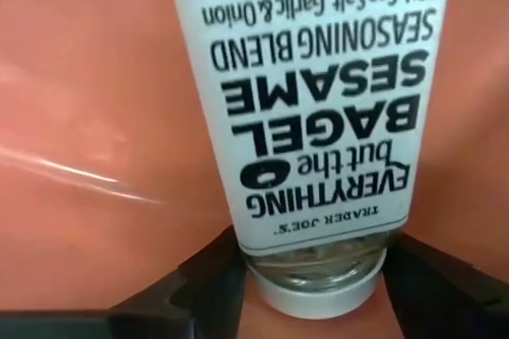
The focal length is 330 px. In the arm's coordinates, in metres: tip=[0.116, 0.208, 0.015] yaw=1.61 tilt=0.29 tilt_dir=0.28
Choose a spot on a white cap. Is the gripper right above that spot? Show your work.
White cap: pixel (318, 300)
Where the gripper would land: (314, 239)
Gap right in the image ≈ -0.001 m
Gap up in the image ≈ -0.003 m
Image right, in the arm's axes = (cos(yaw), sin(yaw)) = (cos(1.61), sin(1.61)) = (-0.039, 0.999)
Image up, in the arm's axes = (-sin(yaw), cos(yaw)) = (-0.999, -0.039)
Move = gap right × image right + gap up × image up = -0.001 × (-0.039, 0.999) + (-0.003) × (-0.999, -0.039) = (0.003, -0.001) m
New position = tip + move = (0.116, 0.208) + (0.003, -0.001) = (0.119, 0.207) m
Length of the move = √(0.003² + (-0.001)²) = 0.003 m
Lined up (within 0.02 m)? 0.003 < 0.02, so yes
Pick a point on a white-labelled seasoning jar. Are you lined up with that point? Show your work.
White-labelled seasoning jar: pixel (309, 133)
Where the gripper would land: (314, 239)
Gap right in the image ≈ -0.006 m
Gap up in the image ≈ 0.049 m
Image right, in the arm's axes = (cos(yaw), sin(yaw)) = (cos(1.61), sin(1.61)) = (-0.039, 0.999)
Image up, in the arm's axes = (-sin(yaw), cos(yaw)) = (-0.999, -0.039)
Move = gap right × image right + gap up × image up = -0.006 × (-0.039, 0.999) + 0.049 × (-0.999, -0.039) = (-0.049, -0.008) m
New position = tip + move = (0.116, 0.208) + (-0.049, -0.008) = (0.067, 0.200) m
Length of the move = √((-0.049)² + (-0.008)²) = 0.050 m
Lined up (within 0.02 m)? 0.050 ≥ 0.02, so no
